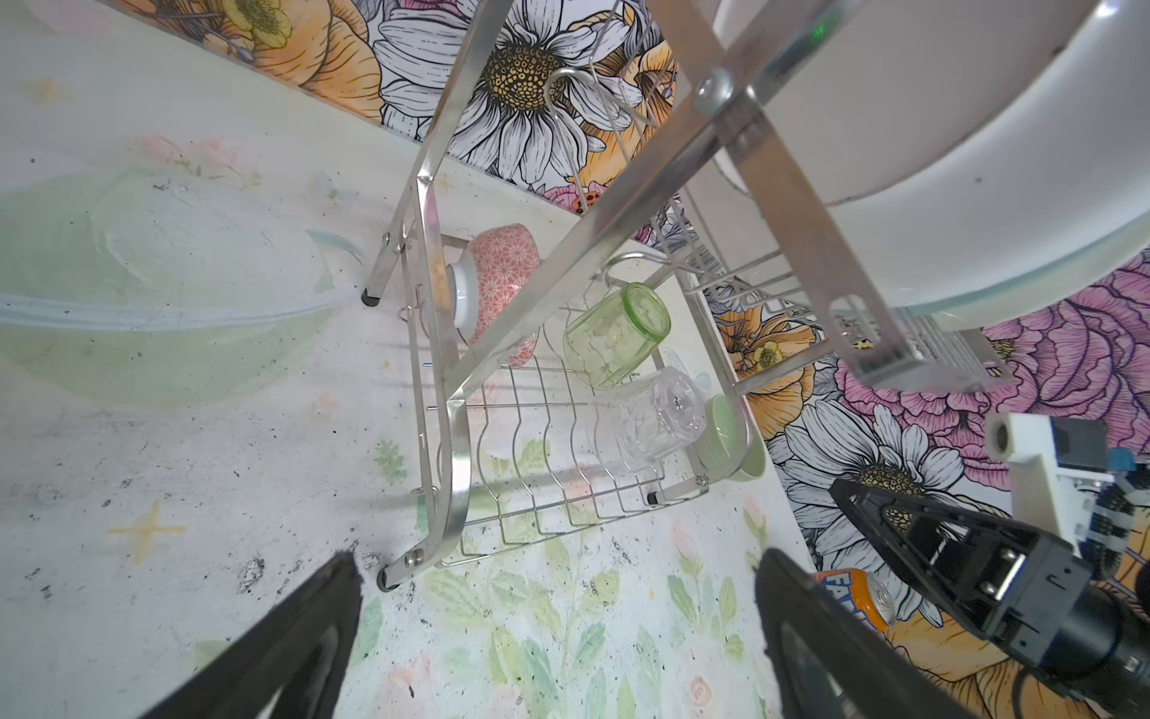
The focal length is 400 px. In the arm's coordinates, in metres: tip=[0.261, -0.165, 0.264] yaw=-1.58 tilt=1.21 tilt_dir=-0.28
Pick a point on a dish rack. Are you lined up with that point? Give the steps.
Dish rack: pixel (517, 488)
Where the gripper would land, going straight down: (323, 646)
Offset right in the picture ~ 0.132 m
Offset up in the picture ~ 0.121 m
Picture right, in the arm's axes = (cos(yaw), sin(yaw)) = (cos(-1.58), sin(-1.58)) = (-0.009, -1.000)
Picture up, in the arm's axes = (-sin(yaw), cos(yaw)) = (1.000, -0.009)
Move = offset right * picture right + offset up * picture up = 0.132 * (-0.009, -1.000) + 0.121 * (1.000, -0.009) = (0.120, -0.133) m
New position = tip + move = (0.261, -0.165) + (0.120, -0.133) = (0.381, -0.298) m
Length of the move = sqrt(0.120**2 + (-0.133)**2) = 0.179 m
Lined up (within 0.02 m)? 0.179 >= 0.02, so no
